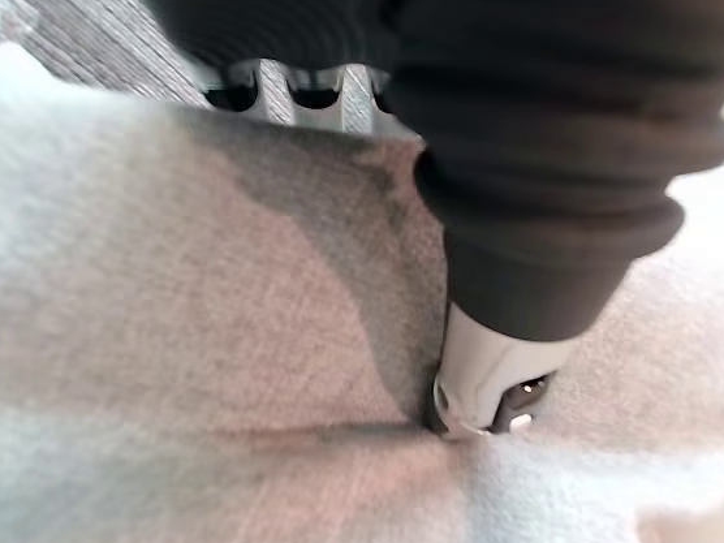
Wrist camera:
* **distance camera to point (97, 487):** 105 millimetres.
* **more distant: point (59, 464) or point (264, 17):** Point (59, 464).
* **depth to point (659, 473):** 103 millimetres.
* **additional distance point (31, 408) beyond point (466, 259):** 44 millimetres.
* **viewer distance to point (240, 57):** 80 millimetres.
